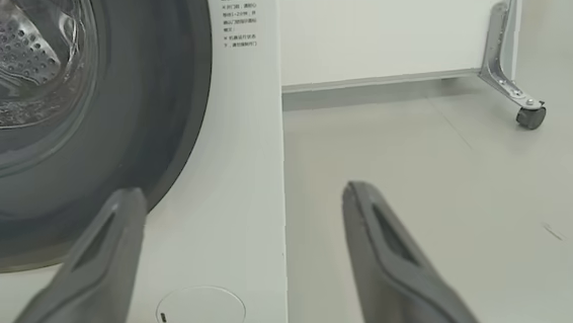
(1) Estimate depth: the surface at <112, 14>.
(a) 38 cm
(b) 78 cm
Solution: a
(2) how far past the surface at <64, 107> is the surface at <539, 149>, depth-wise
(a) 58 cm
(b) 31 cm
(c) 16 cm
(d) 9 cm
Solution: a
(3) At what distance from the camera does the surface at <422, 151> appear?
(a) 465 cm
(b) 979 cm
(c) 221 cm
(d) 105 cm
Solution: d
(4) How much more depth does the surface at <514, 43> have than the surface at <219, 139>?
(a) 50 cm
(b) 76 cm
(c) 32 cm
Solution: b
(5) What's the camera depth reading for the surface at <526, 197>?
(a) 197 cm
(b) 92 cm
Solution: b
